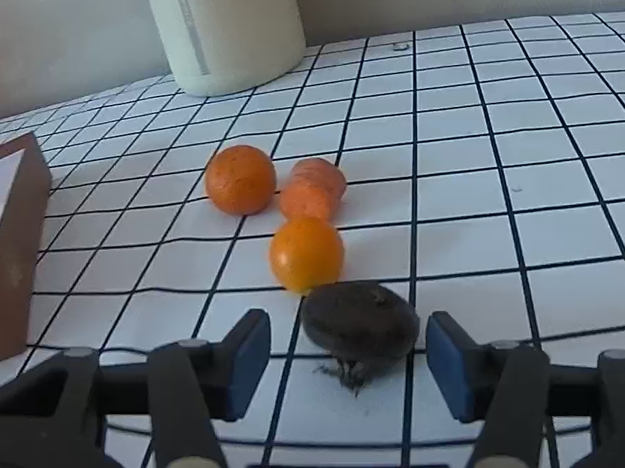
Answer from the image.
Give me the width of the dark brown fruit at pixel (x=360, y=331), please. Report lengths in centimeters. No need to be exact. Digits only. 3
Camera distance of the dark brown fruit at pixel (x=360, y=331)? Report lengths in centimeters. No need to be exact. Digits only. 17
